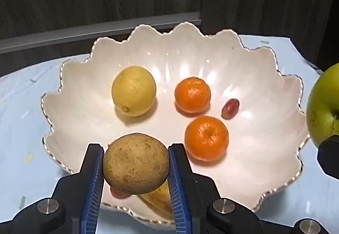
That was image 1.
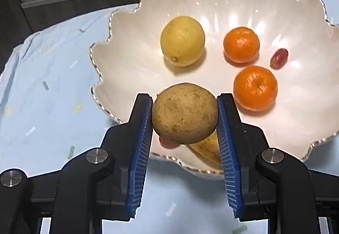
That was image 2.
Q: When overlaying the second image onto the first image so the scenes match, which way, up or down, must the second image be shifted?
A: down
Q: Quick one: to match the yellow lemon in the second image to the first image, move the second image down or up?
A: down
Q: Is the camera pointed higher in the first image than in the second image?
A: yes
